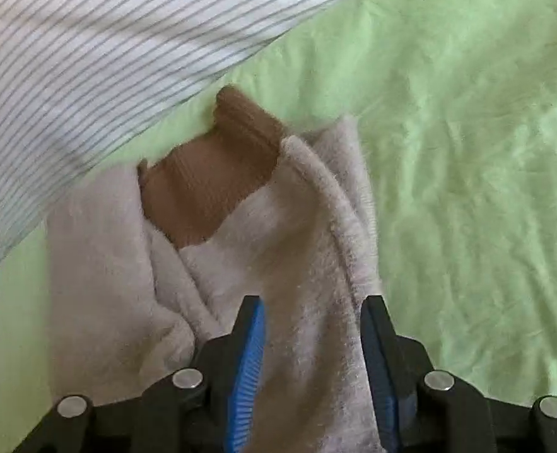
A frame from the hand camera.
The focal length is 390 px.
the spot at pixel [429, 227] camera depth = 19.1 centimeters
the spot at pixel [430, 108] camera depth = 21.3 centimeters
the spot at pixel [395, 31] camera depth = 23.7 centimeters
